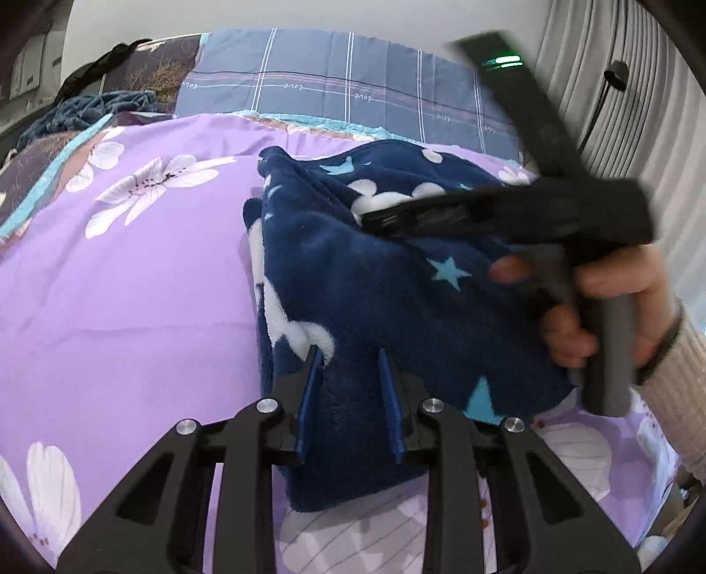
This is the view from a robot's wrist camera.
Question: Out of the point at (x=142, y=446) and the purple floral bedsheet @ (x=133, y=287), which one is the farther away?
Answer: purple floral bedsheet @ (x=133, y=287)

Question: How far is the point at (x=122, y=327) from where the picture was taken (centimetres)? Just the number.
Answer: 12.9

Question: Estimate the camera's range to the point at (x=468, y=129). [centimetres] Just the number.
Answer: 94.5

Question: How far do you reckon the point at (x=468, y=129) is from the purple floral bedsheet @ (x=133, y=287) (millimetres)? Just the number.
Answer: 1243

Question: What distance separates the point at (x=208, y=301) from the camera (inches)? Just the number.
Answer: 6.1

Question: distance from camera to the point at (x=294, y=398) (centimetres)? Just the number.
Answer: 8.4

